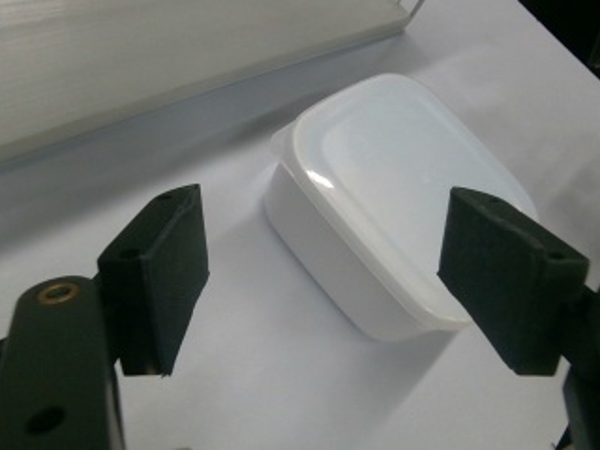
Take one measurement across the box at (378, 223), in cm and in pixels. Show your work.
Actual span: about 11.9 cm
Edge pixels: (317, 282), (472, 135)
Span in the image = sqrt((472 - 317)^2 + (282 - 135)^2) = 214 px
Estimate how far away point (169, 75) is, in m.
0.238
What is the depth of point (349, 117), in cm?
20.0
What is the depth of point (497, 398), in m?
0.236
